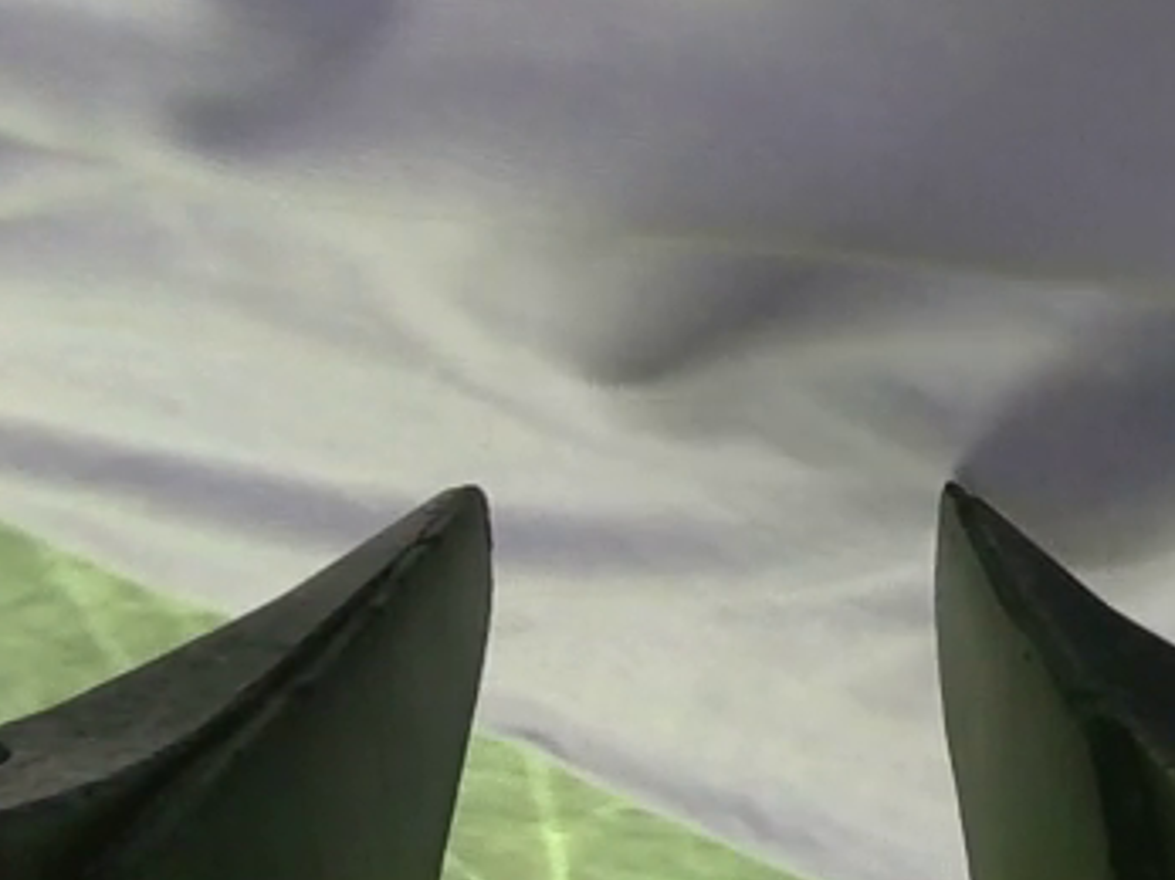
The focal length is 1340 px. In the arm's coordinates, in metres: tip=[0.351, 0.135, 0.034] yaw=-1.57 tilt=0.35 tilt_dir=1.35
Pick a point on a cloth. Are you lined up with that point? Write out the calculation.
Cloth: pixel (702, 55)
Spot straight below the gripper: (740, 453)
Error right in the picture: about -0.003 m
Error up in the picture: about 0.053 m
Picture right, in the arm's axes = (cos(yaw), sin(yaw)) = (cos(-1.57), sin(-1.57)) = (0.001, -1.000)
Picture up, in the arm's axes = (-sin(yaw), cos(yaw)) = (1.000, 0.001)
Move = error right * picture right + error up * picture up = -0.003 * (0.001, -1.000) + 0.053 * (1.000, 0.001) = (0.053, 0.003) m
New position = tip + move = (0.351, 0.135) + (0.053, 0.003) = (0.404, 0.138) m
Length of the move = sqrt(0.053^2 + 0.003^2) = 0.053 m
Lined up (within 0.02 m)? 0.053 >= 0.02, so no
